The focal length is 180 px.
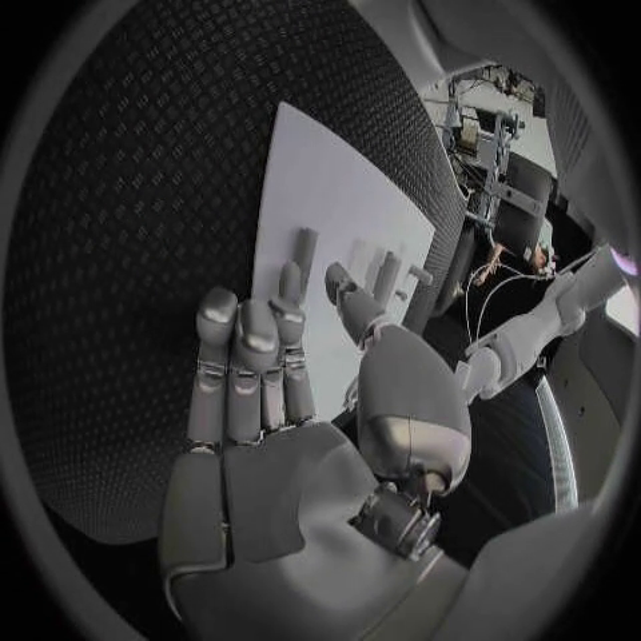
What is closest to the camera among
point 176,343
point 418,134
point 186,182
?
point 186,182

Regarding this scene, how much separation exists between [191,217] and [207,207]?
1.1 centimetres

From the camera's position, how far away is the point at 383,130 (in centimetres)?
14.1

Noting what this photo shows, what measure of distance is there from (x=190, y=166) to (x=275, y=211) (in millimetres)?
63

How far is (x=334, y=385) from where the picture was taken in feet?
0.959

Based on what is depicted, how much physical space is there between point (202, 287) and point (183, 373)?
6.3 centimetres

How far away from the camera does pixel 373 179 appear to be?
161 millimetres

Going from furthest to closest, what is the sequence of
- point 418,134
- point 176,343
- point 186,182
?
point 418,134 → point 176,343 → point 186,182

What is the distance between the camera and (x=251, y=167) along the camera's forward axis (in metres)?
0.096

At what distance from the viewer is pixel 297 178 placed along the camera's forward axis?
116 millimetres

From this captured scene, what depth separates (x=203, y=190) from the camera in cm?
8.5

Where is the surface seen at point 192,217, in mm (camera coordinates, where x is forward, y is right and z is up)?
(88, -75, 50)

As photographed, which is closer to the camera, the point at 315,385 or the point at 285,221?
the point at 285,221

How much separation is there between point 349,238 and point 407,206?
127 mm

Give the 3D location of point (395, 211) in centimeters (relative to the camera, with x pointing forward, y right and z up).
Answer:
(20.7, 10.6, 11.4)

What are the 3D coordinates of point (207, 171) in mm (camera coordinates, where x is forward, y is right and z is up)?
(81, -64, 70)

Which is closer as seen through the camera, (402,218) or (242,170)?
(242,170)

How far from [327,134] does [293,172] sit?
41 millimetres

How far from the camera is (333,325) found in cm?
21.4

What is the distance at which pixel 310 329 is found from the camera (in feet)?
0.627

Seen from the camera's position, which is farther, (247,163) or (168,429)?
(168,429)

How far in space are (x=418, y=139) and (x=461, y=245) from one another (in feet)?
4.261

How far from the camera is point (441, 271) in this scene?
52.5cm
